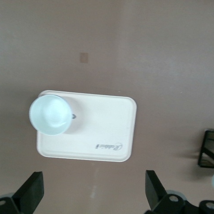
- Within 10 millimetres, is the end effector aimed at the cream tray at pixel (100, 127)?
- No
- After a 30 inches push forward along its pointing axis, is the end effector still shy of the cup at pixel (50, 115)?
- No
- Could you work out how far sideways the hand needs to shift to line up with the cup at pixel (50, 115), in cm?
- 15.9 centimetres to the left
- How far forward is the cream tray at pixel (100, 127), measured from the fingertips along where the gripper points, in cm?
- About 39.4 centimetres
